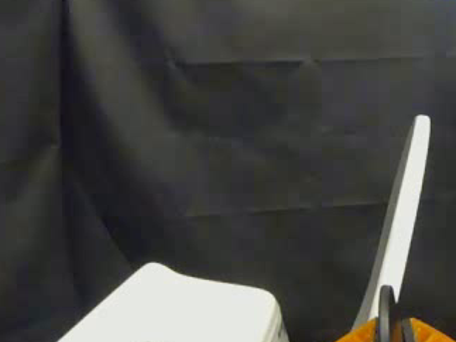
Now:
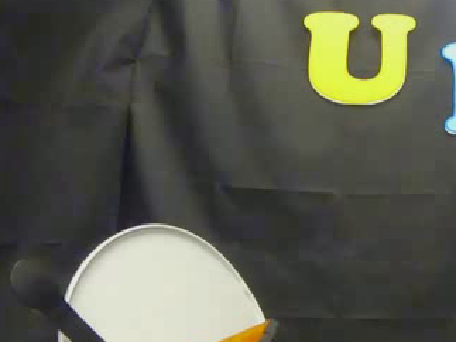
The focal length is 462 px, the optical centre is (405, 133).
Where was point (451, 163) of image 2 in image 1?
[432, 24]
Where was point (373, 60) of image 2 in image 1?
out of view
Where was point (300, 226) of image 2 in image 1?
[267, 104]
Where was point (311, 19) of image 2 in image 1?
out of view
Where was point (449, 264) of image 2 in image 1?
[434, 139]
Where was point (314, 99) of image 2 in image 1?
out of view
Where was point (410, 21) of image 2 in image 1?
out of view
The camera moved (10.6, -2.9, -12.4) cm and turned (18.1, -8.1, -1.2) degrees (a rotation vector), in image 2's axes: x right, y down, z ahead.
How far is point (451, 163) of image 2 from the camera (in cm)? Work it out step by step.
In image 1: (432, 24)
Lens distortion: too large to triangulate
Estimated depth: about 129.5 cm
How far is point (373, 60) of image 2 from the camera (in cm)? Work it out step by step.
In image 1: out of view, so can't triangulate
Estimated depth: about 139.9 cm
